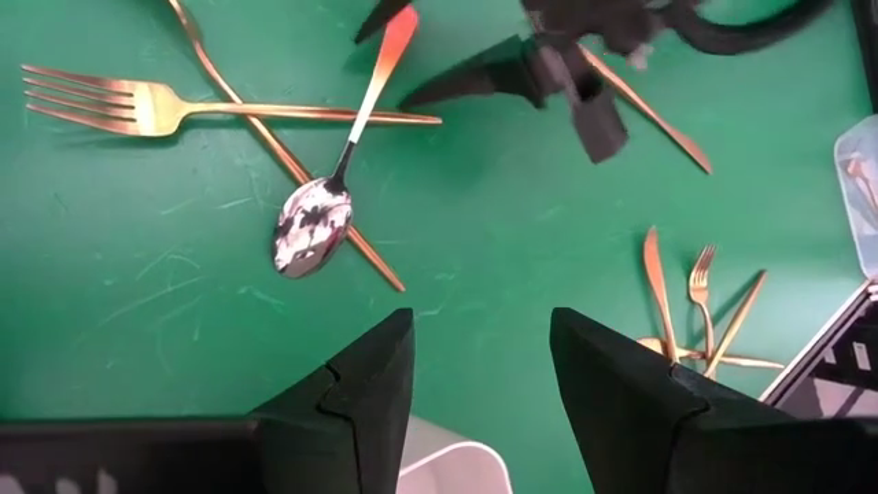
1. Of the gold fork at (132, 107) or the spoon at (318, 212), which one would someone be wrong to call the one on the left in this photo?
the spoon
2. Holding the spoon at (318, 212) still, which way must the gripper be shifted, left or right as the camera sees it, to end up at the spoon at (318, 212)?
left
